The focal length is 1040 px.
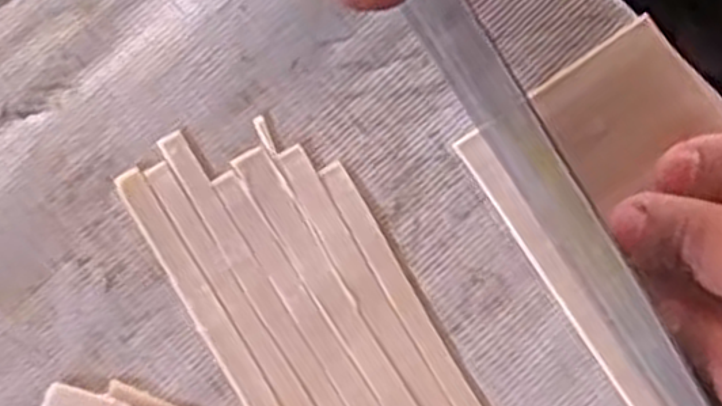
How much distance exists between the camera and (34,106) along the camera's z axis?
0.242 metres

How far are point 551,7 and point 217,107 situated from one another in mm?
80

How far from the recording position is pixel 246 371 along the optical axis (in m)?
0.225

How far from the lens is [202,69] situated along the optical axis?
24.1cm

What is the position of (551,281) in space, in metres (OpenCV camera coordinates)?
(0.042, 0.017, 0.227)

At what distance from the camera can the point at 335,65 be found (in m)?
0.240

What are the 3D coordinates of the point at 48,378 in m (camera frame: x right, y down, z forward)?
(-0.068, 0.038, 0.229)

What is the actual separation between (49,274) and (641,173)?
0.438ft

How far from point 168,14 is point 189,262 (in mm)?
58

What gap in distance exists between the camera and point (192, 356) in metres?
0.228

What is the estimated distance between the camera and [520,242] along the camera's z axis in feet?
0.750

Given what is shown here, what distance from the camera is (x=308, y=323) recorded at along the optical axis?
0.227m

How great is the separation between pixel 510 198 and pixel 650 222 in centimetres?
3.2

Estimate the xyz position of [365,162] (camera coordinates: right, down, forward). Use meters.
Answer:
(0.001, -0.009, 0.234)

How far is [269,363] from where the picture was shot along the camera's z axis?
22.5 cm

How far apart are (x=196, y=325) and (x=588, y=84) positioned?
4.05 inches

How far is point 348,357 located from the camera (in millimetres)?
225

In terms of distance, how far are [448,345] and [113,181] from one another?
83mm
